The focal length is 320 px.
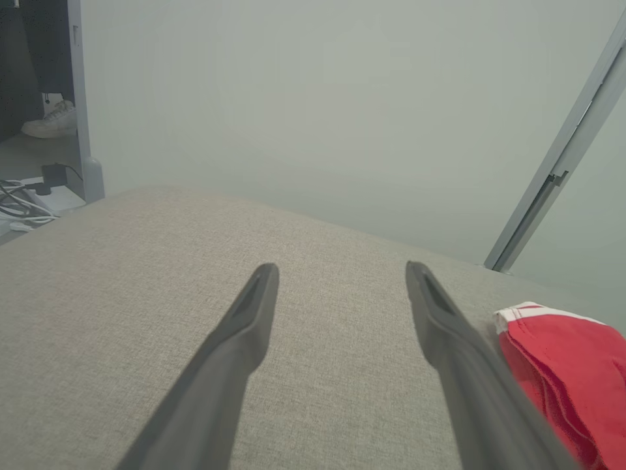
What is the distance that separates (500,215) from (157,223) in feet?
2.205

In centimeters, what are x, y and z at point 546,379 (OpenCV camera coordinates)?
(17.0, 10.5, 21.0)

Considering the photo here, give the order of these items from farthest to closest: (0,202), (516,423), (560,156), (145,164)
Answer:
1. (0,202)
2. (145,164)
3. (560,156)
4. (516,423)

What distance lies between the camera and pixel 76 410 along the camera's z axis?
0.609ft

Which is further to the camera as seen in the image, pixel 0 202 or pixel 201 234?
pixel 0 202

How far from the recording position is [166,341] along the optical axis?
23.2cm

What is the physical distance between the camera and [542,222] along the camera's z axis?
2.241 feet

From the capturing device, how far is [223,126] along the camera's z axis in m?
0.706

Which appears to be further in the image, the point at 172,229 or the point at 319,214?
the point at 319,214

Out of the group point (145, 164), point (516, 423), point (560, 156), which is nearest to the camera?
point (516, 423)

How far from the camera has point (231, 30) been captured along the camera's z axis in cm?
62.0

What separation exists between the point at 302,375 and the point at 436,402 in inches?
3.93

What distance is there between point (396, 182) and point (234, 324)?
662mm

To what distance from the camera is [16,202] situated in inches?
38.92

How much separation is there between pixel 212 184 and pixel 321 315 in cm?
57.2

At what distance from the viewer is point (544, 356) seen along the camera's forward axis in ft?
0.741

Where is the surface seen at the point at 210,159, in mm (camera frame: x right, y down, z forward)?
(-222, -165, 744)

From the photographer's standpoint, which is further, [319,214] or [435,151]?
[319,214]

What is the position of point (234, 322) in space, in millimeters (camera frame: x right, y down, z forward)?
(-19, 21, 81)

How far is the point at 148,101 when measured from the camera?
2.330ft

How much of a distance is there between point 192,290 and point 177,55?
565mm

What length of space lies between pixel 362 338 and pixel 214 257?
0.166 meters

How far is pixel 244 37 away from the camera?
0.622 meters
